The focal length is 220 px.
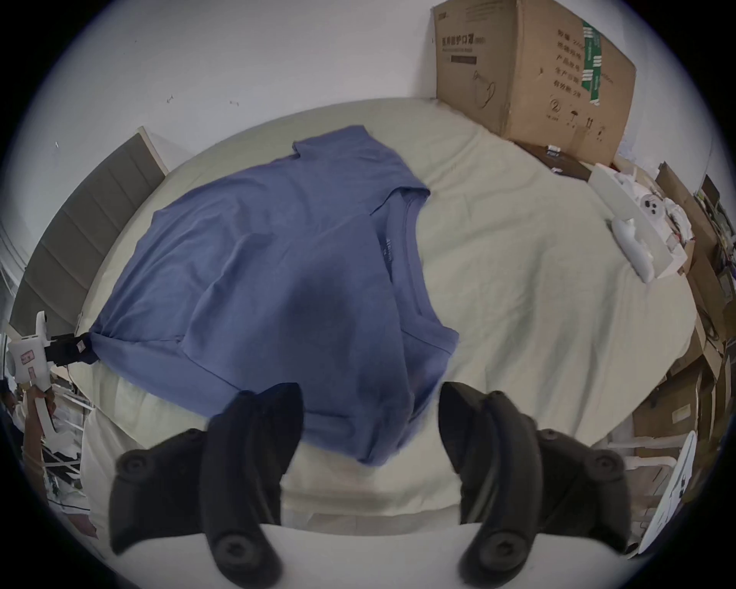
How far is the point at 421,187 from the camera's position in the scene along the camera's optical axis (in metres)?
0.25

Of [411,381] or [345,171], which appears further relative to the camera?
[345,171]

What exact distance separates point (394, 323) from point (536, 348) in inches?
4.99

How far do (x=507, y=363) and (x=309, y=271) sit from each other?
21.3 cm

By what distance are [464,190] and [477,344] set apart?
21.5 cm

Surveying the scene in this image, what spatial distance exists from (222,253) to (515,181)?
0.45m

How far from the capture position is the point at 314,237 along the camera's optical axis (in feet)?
0.76

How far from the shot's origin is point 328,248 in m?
0.24

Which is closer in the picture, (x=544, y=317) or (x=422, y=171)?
(x=544, y=317)

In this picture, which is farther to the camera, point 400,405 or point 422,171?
point 422,171

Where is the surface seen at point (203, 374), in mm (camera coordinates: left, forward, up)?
(185, 190, -90)

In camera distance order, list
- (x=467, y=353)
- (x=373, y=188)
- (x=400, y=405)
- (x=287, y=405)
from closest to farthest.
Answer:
(x=287, y=405) → (x=400, y=405) → (x=467, y=353) → (x=373, y=188)

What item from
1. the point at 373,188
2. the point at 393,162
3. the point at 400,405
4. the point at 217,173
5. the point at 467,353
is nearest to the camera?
the point at 400,405

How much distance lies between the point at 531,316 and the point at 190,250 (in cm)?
45.6

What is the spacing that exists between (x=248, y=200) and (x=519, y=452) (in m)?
0.42

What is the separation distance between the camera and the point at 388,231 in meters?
0.22

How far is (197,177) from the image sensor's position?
482 millimetres

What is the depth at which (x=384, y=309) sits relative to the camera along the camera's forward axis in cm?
17.3

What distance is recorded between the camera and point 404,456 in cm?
12.2

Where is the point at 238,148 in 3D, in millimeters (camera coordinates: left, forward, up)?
(439, 545, 499)

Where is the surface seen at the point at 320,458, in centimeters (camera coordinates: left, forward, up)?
(3.4, 12.6, -11.8)

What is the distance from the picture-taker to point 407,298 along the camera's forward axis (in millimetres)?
182

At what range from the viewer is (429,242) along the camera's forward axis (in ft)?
0.71
